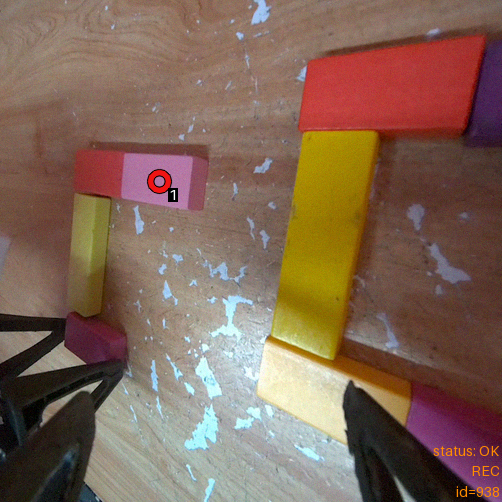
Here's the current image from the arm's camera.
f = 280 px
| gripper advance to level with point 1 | 11 cm. |
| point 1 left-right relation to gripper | Left. |
